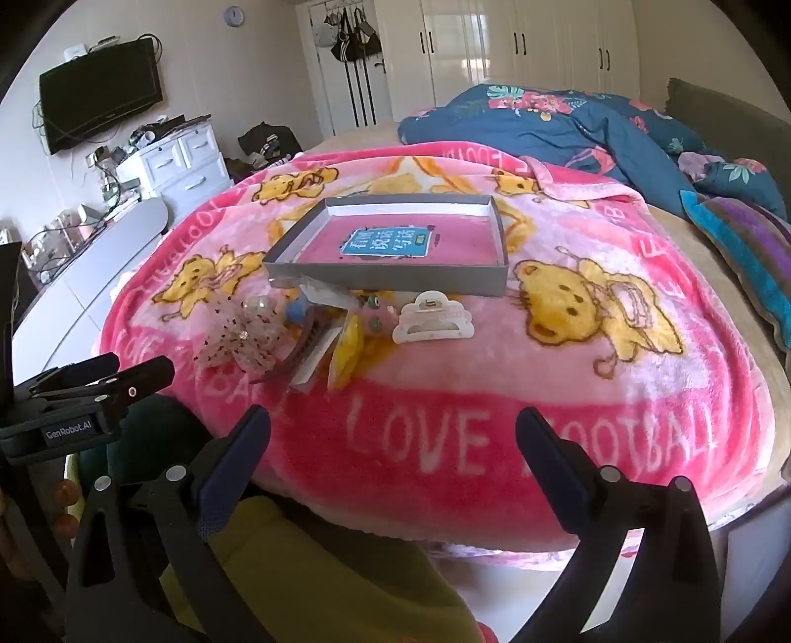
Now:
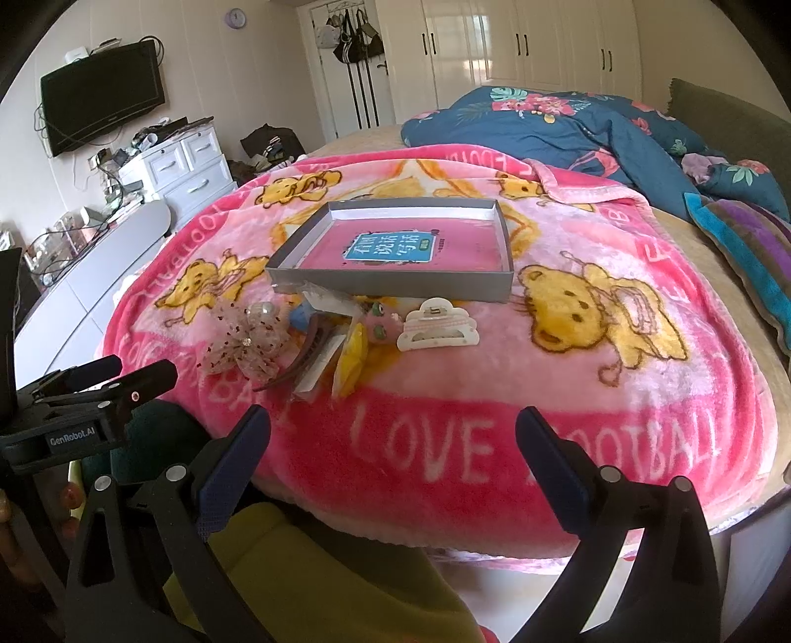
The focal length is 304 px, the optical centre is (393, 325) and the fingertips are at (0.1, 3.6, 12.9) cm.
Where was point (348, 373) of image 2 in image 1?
[344, 365]
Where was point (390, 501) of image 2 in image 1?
[386, 494]
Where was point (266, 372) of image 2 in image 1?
[262, 364]
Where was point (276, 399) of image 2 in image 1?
[272, 392]
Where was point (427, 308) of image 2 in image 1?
[422, 300]
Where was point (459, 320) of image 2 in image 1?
[454, 312]
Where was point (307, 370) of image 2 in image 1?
[303, 362]
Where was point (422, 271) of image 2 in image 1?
[419, 265]
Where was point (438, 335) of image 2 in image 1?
[434, 328]
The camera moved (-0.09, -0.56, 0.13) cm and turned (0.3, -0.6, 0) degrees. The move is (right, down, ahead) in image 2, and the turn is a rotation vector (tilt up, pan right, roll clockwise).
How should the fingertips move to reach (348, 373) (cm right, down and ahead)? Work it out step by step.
Match in image 1: (344, 365)
Lens distortion: small
With the camera's turn undone = (344, 365) rotated by (-0.3, 0.6, 0) degrees = (347, 367)
Parallax in y = 367 - 373 = -6 px, too small to triangulate
Estimated depth ≈ 25.3 cm
Right of the camera = (x - centre x) · depth / focal length = (348 - 393) · 25.3 / 304 = -3.7 cm
Down from the camera = (y - centre y) · depth / focal length = (373 - 325) · 25.3 / 304 = 4.0 cm
From the fingertips = (right, down, depth) - fingertips = (-3.7, 4.0, 25.3) - (0.1, 3.6, 12.9) = (-3.8, 0.4, 12.4) cm
Between the fingers? no
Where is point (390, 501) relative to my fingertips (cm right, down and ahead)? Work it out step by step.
Match in image 1: (386, 494)
Lens distortion: too large to triangulate
Estimated depth ≈ 20.9 cm
Right of the camera ≈ -0.2 cm
Down from the camera ≈ 13.8 cm
From the fingertips = (right, down, depth) - fingertips = (-0.2, 13.8, 20.9) - (0.1, 3.6, 12.9) = (-0.3, 10.2, 8.0) cm
Between the fingers? no
